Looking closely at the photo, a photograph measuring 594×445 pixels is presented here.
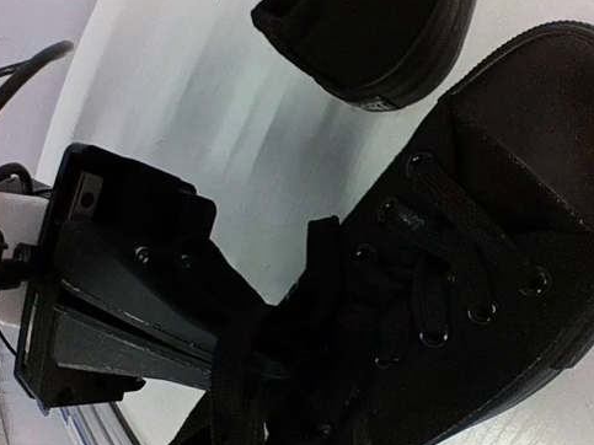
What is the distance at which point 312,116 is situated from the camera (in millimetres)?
207

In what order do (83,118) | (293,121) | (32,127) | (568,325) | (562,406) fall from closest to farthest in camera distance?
(568,325)
(562,406)
(293,121)
(83,118)
(32,127)

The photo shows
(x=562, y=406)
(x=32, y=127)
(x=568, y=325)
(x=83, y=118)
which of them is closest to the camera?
(x=568, y=325)

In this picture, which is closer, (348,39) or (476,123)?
(476,123)

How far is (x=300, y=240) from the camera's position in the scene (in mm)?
203

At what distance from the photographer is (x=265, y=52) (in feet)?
0.779

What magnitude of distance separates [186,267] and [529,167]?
4.69 inches

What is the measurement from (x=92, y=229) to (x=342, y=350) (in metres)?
0.086

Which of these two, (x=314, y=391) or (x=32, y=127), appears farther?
(x=32, y=127)

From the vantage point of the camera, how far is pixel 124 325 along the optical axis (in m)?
0.122

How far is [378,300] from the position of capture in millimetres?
118

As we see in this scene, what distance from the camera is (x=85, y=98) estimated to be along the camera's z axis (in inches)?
17.42

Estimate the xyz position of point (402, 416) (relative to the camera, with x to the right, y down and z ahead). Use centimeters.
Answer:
(3.1, 5.8, 11.6)

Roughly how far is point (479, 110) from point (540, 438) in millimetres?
115

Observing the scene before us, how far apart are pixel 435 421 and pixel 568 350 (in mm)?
44

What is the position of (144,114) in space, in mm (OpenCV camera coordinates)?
(-126, -88, 327)

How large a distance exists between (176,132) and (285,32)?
183 millimetres

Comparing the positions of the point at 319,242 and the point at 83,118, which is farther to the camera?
the point at 83,118

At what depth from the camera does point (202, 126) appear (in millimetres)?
269

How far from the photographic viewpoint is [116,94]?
14.91 inches

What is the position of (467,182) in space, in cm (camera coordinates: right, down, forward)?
(4.5, -1.1, 10.6)

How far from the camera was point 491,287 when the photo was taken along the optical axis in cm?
10.5

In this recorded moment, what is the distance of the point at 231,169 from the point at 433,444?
0.181 metres
